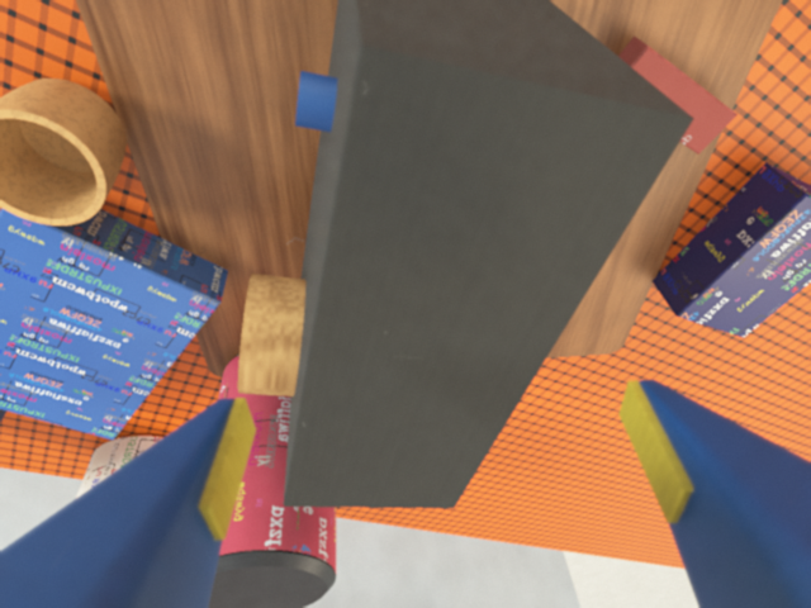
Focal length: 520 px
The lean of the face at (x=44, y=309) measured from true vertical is 90°.
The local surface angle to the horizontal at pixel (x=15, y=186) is 88°.
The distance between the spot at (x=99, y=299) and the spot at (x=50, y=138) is 7 cm.
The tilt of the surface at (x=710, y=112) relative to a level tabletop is 0°.
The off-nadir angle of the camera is 43°.
